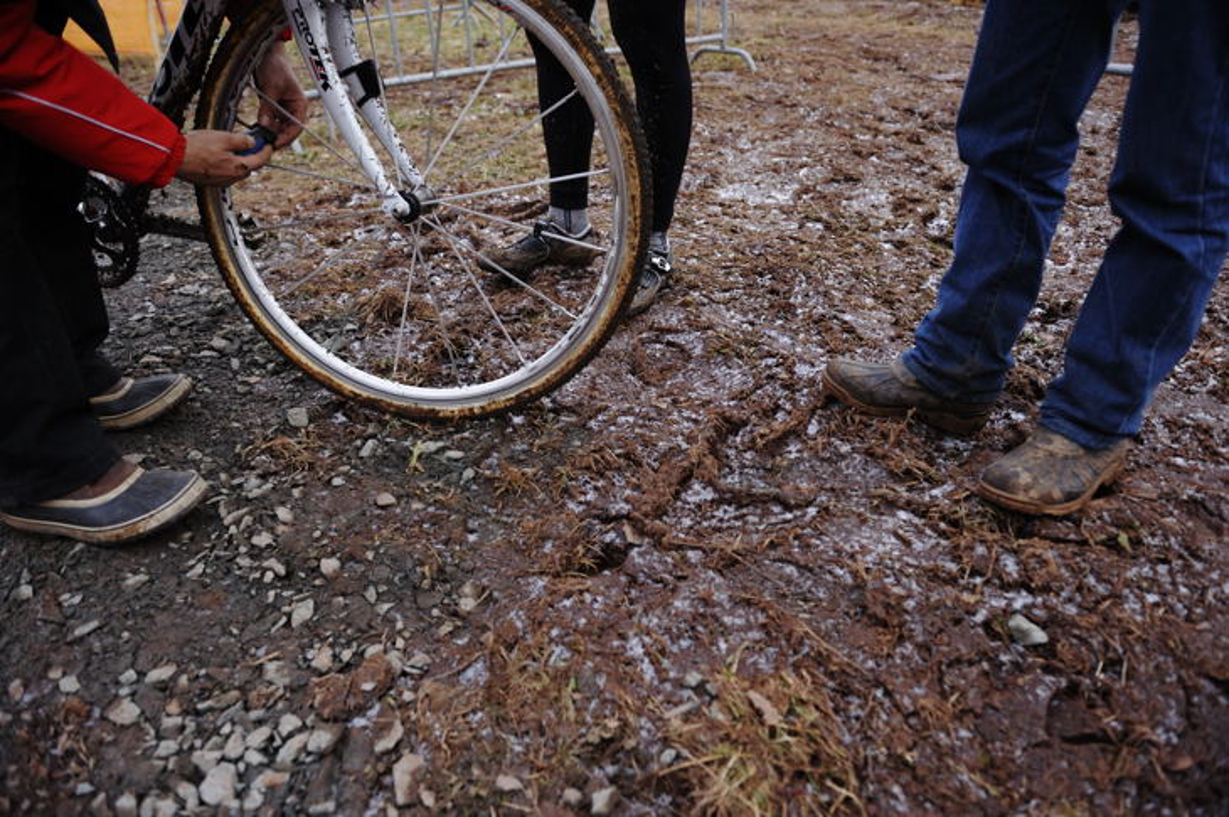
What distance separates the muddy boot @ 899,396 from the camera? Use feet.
5
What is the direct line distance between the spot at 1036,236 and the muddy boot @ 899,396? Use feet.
1
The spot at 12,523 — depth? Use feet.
4
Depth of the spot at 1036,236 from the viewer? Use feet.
4
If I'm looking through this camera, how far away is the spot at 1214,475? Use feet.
4
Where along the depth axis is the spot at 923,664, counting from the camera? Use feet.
4
